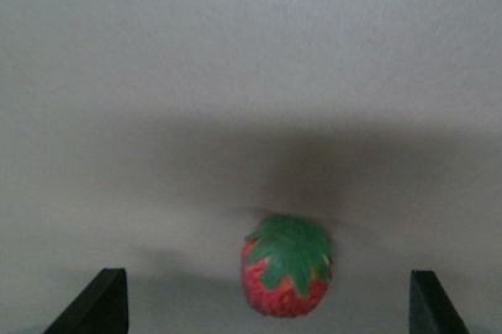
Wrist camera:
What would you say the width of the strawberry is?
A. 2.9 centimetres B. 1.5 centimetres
A.
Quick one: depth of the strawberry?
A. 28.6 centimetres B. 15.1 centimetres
B.
